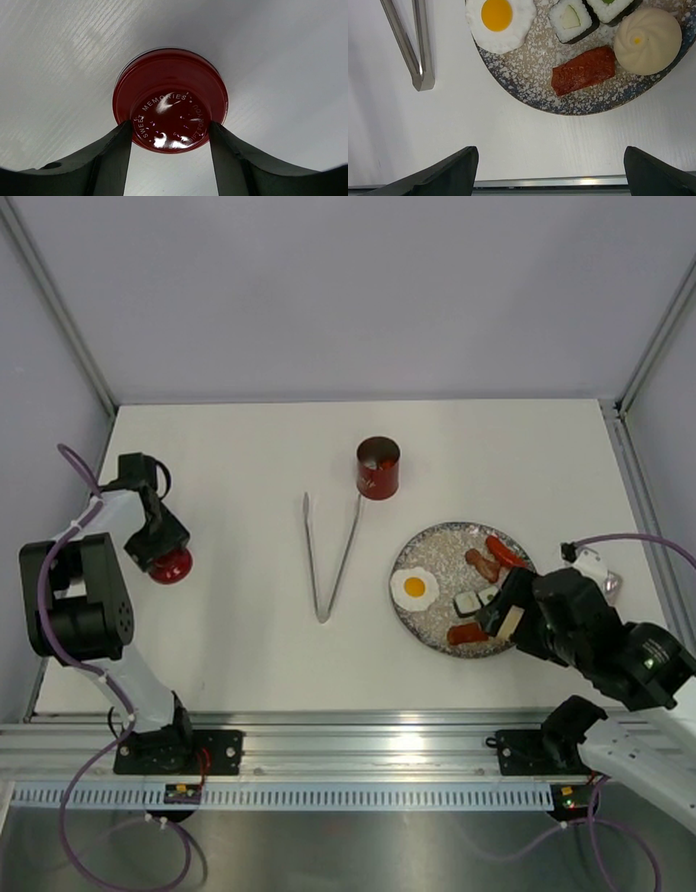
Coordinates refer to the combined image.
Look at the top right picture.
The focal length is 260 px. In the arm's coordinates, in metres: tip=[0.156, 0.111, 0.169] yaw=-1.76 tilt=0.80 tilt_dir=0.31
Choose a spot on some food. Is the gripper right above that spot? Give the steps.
Food: at (499, 13)
Spot straight below the gripper: (615, 111)
Error right in the picture ≈ -0.134 m
Error up in the picture ≈ 0.113 m
Picture right, in the arm's axes = (cos(yaw), sin(yaw)) = (cos(-1.76), sin(-1.76)) = (-0.188, -0.982)
Picture up, in the arm's axes = (-sin(yaw), cos(yaw)) = (0.982, -0.188)
Move = error right × picture right + error up × picture up = -0.134 × (-0.188, -0.982) + 0.113 × (0.982, -0.188) = (0.136, 0.110) m
Target = tip + move = (0.156, 0.111) + (0.136, 0.110) = (0.292, 0.221) m
Distance to move = √(0.136² + 0.110²) = 0.175 m
Lined up (within 0.02 m)? 0.175 ≥ 0.02, so no
